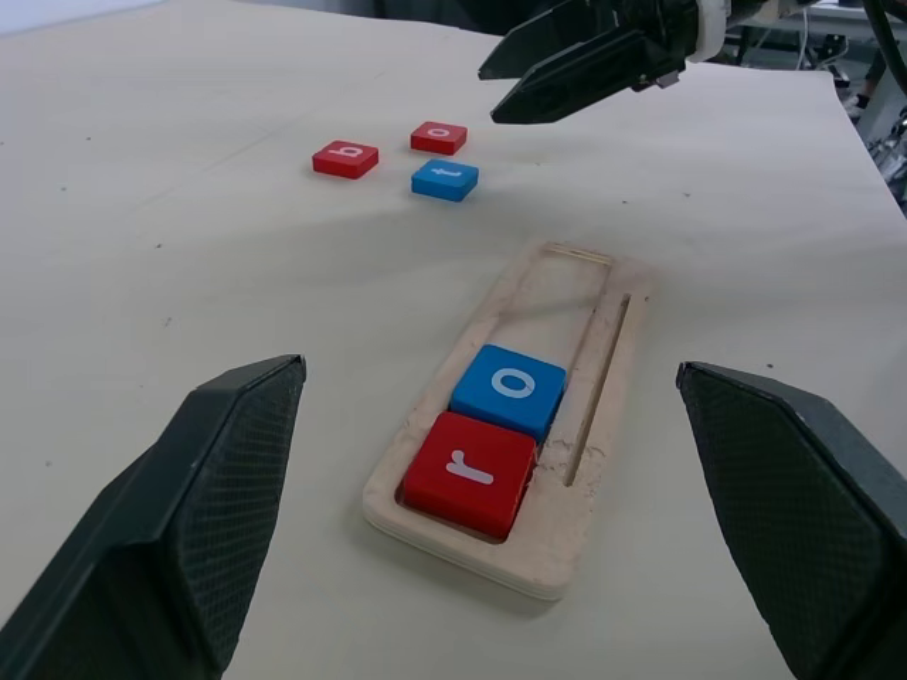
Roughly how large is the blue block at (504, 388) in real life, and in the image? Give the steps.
Physical size ~ 2.9 cm
Endpoints: (464, 374), (556, 407)
Apparent size = sqrt((556 - 464)**2 + (407 - 374)**2) = 98 px
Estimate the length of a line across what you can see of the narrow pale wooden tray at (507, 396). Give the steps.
Physical size ~ 5.7 cm
Endpoints: (441, 368), (611, 441)
Apparent size = sqrt((611 - 441)**2 + (441 - 368)**2) = 185 px
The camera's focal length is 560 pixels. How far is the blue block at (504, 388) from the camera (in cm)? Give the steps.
Depth = focal length * physical size / apparent size = 560 * 2.9 / 98 = 16.6 cm
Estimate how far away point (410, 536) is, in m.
0.133
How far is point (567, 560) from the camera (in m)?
0.131
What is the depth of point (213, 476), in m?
0.064
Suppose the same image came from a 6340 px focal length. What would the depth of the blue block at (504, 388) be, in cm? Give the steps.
Depth = focal length * physical size / apparent size = 6340 * 2.9 / 98 = 187.6 cm
